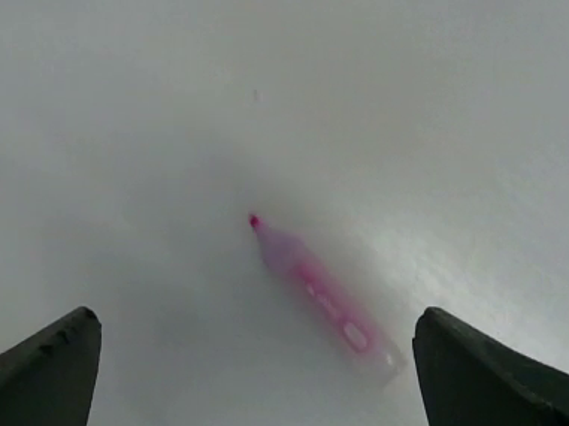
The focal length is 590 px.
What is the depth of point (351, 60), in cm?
29.1
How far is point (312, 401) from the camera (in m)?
0.284
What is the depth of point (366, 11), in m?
0.292
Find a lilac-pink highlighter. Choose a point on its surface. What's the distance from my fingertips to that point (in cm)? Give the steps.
Where the fingertips would meet: pixel (256, 323), depth ≈ 14.9 cm
Lilac-pink highlighter: pixel (288, 257), depth ≈ 28.4 cm
Forward = object depth - fingertip depth = 28.4 - 14.9 = 13.5 cm
Right of the fingertips ≈ 1.4 cm
Down from the fingertips ≈ -1.0 cm
Total distance = sqrt(forward^2 + right^2 + down^2) = sqrt(13.5^2 + 1.4^2 + (-1.0)^2) = 13.6 cm
